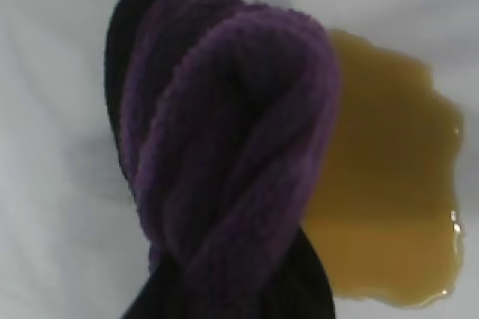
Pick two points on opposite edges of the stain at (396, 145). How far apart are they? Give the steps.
Real span ≈ 6.5 cm
Edge pixels: (374, 299), (409, 57)
Apparent span = √((409 - 374)² + (299 - 57)²) = 245 px
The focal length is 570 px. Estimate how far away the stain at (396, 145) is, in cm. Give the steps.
Depth = focal length · real span / apparent span = 570 · 6.5 / 245 = 15.1 cm
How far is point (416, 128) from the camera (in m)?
0.141
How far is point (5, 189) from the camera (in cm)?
19.9
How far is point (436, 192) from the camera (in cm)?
14.2
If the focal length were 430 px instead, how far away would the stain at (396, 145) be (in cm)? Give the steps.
Depth = focal length · real span / apparent span = 430 · 6.5 / 245 = 11.4 cm
